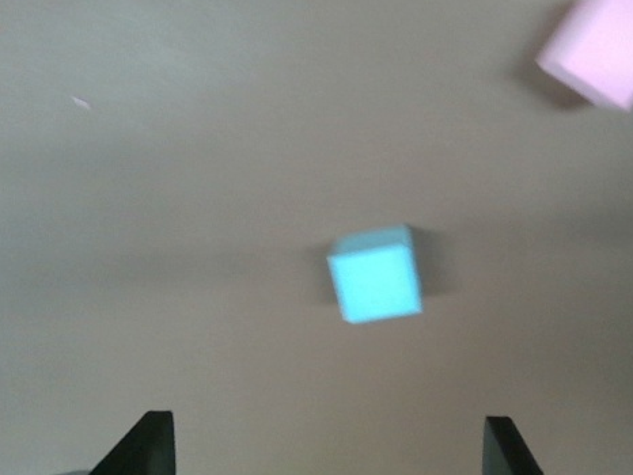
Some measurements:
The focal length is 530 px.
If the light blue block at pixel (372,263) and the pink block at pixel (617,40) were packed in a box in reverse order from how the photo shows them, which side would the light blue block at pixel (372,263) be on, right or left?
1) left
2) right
2
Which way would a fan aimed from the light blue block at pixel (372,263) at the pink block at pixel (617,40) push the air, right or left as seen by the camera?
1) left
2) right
2
